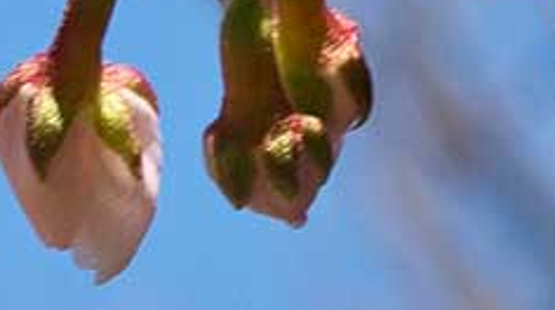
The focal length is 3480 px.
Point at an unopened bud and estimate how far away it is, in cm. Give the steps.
Pixel: (81, 163)
Edges: (34, 57), (125, 266)
Span in pixels = sqrt((125 - 34)**2 + (266 - 57)**2) = 228 px
Physical span ~ 1.4 cm
Depth = focal length * physical span / span in pixels = 3480 * 1.4 / 228 = 21.4 cm
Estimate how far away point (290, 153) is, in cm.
20.6
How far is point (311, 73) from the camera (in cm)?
21.0
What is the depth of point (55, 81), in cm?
21.0
